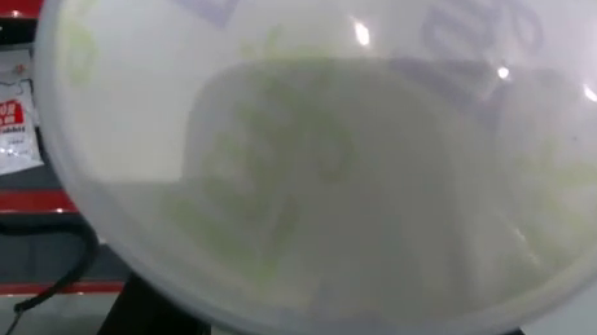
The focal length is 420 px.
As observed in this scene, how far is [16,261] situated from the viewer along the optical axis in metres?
0.94

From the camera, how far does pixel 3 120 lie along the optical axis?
0.64 m

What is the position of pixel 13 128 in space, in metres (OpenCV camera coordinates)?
(-0.467, -0.064, 0.644)

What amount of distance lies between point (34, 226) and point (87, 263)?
16.4 centimetres

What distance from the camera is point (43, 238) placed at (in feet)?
3.20

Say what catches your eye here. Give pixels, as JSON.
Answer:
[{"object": "white-lidded can", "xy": [360, 140]}]

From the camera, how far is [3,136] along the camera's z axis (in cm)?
63.8

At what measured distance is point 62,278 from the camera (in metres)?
0.96

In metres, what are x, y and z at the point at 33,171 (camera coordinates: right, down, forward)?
(-0.439, 0.006, 0.650)

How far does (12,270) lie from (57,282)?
4.31 inches

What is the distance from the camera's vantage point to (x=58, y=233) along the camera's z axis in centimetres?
99.1

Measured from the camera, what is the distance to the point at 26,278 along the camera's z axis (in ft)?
3.08

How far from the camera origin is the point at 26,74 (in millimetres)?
676
